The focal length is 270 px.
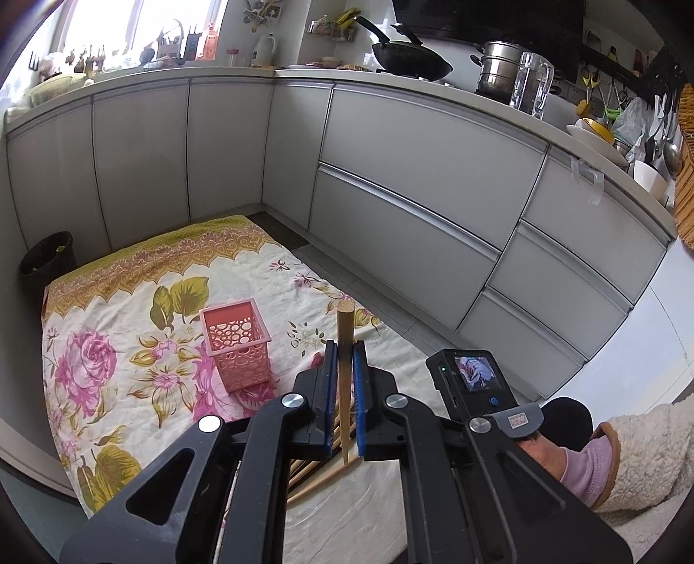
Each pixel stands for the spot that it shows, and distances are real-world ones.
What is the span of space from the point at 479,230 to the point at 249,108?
1.054 meters

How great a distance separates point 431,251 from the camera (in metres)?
0.801

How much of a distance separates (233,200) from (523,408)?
1.354 meters

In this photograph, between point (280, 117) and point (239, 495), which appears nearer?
point (239, 495)

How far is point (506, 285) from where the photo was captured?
2.185ft

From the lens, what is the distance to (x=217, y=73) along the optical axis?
2.367 feet

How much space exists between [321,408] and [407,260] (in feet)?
2.729

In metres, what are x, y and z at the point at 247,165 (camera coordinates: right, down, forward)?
(-0.479, -0.570, 1.132)

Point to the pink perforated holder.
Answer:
[236,342]

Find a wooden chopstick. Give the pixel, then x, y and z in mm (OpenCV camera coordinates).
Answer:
(344,347), at (-1, 29, 119)

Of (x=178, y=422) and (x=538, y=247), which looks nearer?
(x=178, y=422)

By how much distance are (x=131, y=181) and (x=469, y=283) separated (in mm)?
1271

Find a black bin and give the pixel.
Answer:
(47,260)

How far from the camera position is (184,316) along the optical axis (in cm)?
40.9

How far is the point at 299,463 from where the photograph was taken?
275 mm

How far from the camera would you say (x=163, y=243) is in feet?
1.750

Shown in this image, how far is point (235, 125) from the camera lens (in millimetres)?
951

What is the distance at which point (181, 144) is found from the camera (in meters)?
0.818

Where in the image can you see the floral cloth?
(108,347)

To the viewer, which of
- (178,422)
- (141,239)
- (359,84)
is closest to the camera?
(178,422)

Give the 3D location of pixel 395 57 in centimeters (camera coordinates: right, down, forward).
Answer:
(18.1, -85.2, 72.9)
